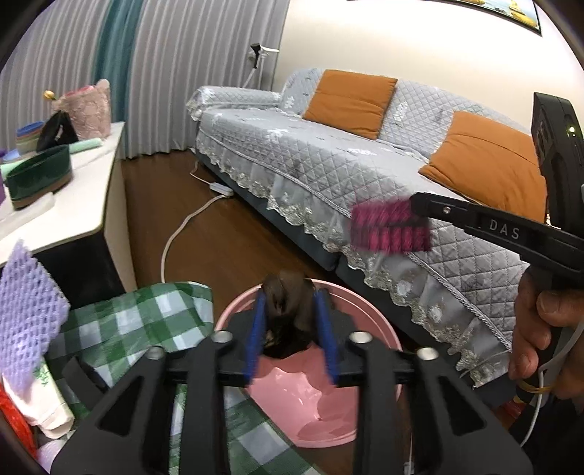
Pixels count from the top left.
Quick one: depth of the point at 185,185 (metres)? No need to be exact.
1.20m.
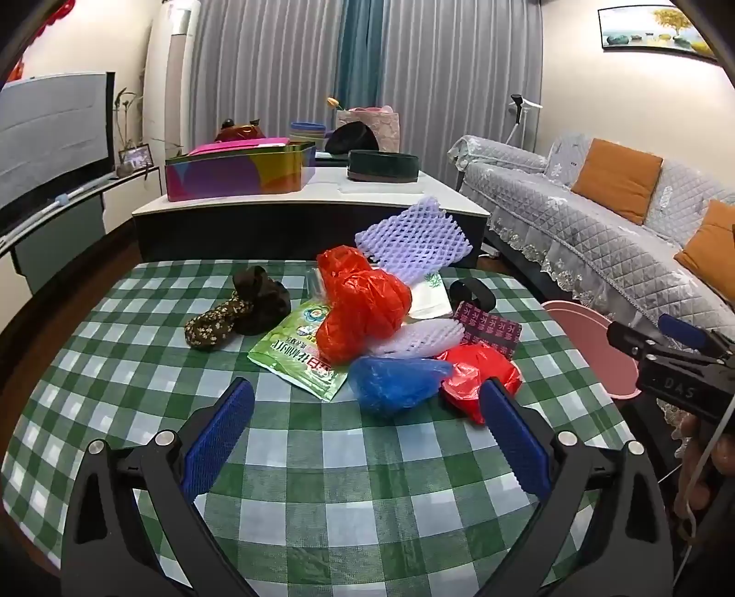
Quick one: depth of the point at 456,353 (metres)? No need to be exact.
0.24m.
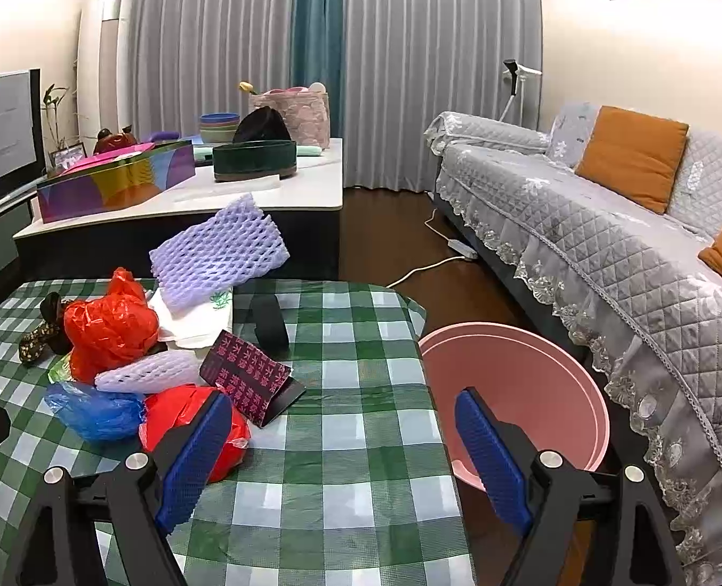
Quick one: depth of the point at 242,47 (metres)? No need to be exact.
1.59m.
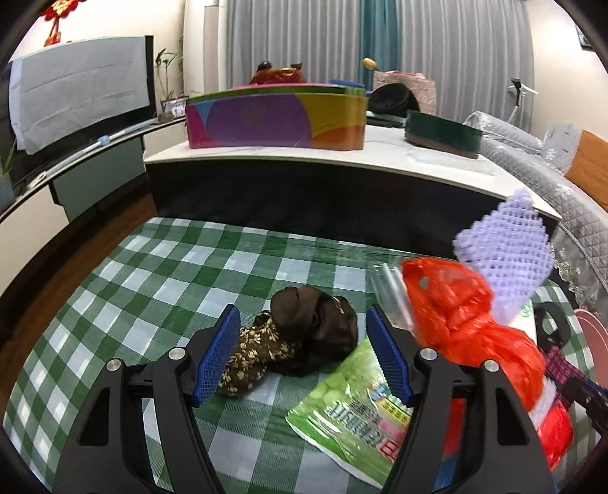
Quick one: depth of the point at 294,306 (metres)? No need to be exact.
0.12m.
